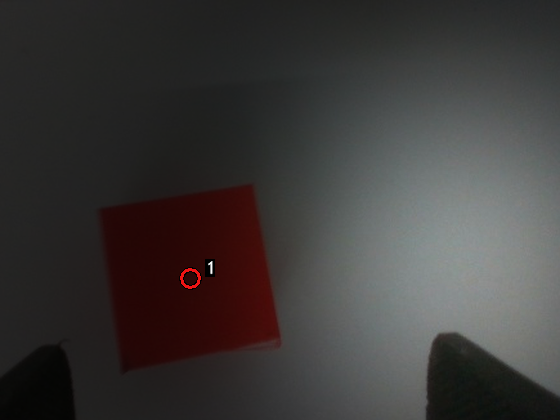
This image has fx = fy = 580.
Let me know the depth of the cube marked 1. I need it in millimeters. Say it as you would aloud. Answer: One hundred seventy-nine millimetres.
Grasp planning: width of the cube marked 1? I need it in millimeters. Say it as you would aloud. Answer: Forty-nine millimetres.
